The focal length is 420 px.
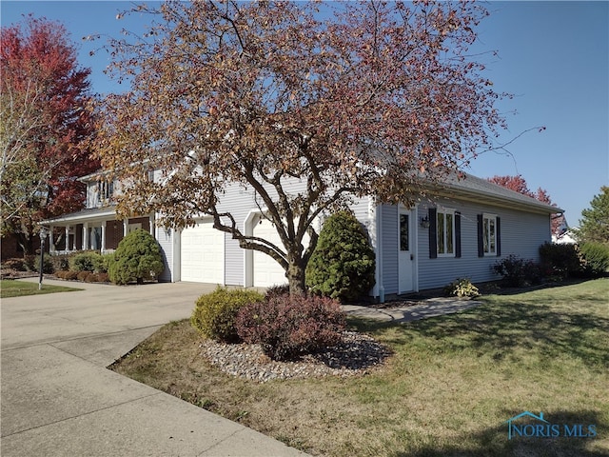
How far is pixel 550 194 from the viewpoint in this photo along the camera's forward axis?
40750 mm

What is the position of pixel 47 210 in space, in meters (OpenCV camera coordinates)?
(-15.52, -1.06, 25.25)

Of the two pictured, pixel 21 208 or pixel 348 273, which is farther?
pixel 21 208

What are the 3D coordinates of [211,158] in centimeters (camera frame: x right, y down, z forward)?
(-138, -104, 623)

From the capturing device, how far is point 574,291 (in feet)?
41.8

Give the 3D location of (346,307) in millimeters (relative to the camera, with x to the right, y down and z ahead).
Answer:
(968, 1794, 9570)

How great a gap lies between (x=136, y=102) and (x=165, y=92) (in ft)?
2.09

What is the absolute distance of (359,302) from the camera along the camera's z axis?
10188 millimetres

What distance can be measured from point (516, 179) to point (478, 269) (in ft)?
87.8

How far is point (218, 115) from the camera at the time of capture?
5.12 m

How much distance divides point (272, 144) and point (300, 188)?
6.46 meters

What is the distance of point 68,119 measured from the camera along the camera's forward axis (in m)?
25.4

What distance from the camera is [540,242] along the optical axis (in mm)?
19328

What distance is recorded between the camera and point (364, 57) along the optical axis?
5578 mm

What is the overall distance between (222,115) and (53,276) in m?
19.1

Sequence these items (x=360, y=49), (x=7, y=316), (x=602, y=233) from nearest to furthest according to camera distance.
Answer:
1. (x=360, y=49)
2. (x=7, y=316)
3. (x=602, y=233)

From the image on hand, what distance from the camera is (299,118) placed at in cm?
543

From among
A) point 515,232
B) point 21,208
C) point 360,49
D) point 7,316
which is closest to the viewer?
point 360,49

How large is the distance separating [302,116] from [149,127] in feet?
6.97

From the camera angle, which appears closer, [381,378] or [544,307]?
[381,378]

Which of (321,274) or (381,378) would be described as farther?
(321,274)

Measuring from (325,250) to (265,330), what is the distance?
475 cm

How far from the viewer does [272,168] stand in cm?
691
